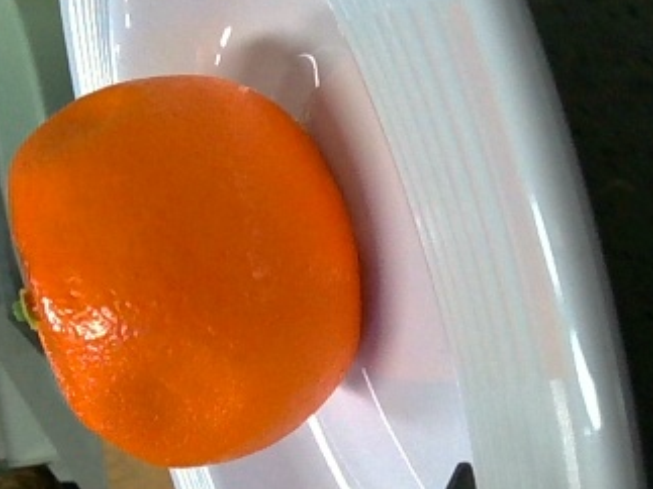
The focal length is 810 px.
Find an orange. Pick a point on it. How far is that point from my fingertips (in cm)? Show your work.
Where the fingertips would meet: at (488, 487), depth ≈ 10.0 cm
Orange: at (184, 231), depth ≈ 12.8 cm
Ahead = object depth − fingertip depth = 12.8 − 10.0 = 2.8 cm
Right of the fingertips ≈ -4.6 cm
Down from the fingertips ≈ -3.4 cm
Total distance = √(ahead² + right² + down²) = √(2.8² + (-4.6)² + (-3.4)²) = 6.4 cm
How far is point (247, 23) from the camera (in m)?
0.160
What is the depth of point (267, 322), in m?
0.131
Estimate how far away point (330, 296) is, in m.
0.139
